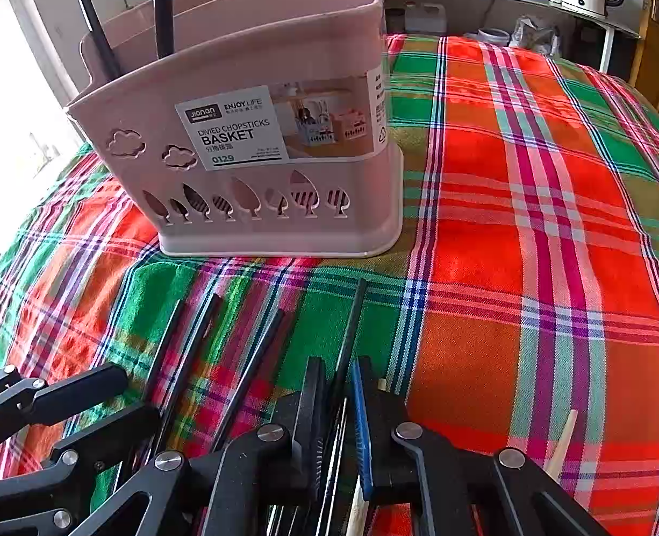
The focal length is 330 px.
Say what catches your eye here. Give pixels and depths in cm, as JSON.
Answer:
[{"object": "pink basket", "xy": [252, 193], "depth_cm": 14.2}]

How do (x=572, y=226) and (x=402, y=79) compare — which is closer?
(x=572, y=226)

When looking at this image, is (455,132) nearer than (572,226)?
No

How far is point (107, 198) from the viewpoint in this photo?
240 millimetres

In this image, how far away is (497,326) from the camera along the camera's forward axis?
0.400 feet

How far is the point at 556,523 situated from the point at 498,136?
22.4 cm

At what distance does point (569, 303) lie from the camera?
0.119m

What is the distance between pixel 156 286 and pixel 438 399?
155 millimetres

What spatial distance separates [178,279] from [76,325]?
89 millimetres

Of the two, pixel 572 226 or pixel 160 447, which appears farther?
pixel 572 226

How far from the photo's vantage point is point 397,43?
1.087 feet

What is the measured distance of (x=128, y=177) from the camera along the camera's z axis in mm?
141

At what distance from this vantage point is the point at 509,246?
14.3 cm

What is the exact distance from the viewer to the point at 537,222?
148mm

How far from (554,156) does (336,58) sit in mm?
175

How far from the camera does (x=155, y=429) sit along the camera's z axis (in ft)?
0.393

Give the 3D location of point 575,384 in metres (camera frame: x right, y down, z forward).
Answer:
(0.098, 0.045, 0.099)

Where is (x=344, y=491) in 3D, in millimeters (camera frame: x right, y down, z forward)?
(5, 79, 99)
